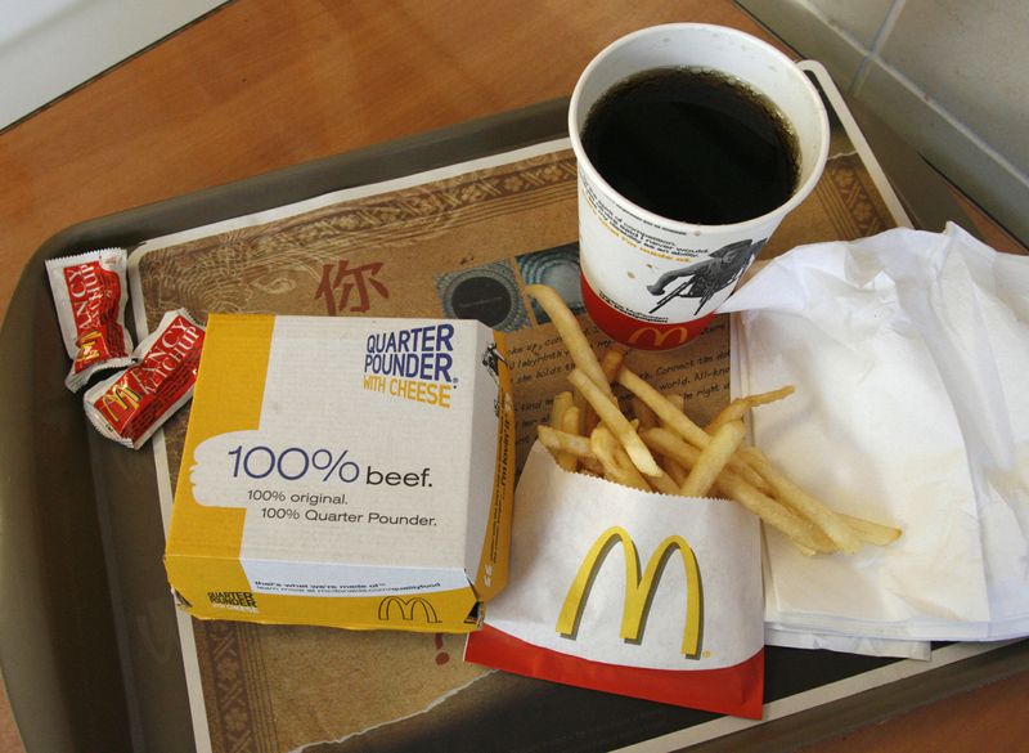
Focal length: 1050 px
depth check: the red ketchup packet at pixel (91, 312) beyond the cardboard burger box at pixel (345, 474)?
yes
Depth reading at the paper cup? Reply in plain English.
The estimated depth of the paper cup from the camera is 33.4 centimetres.
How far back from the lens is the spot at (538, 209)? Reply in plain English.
The spot at (538, 209) has a depth from the camera of 43.2 centimetres.
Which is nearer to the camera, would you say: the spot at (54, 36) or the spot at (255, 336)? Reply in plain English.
Of the spot at (54, 36) and the spot at (255, 336), the lower depth value goes to the spot at (255, 336).
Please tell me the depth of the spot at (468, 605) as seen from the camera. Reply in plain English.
The estimated depth of the spot at (468, 605) from the camera is 33.4 centimetres.
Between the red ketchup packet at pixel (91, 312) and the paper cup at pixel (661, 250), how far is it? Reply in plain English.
distance from the paper cup at pixel (661, 250) to the red ketchup packet at pixel (91, 312) is roughly 22.2 centimetres
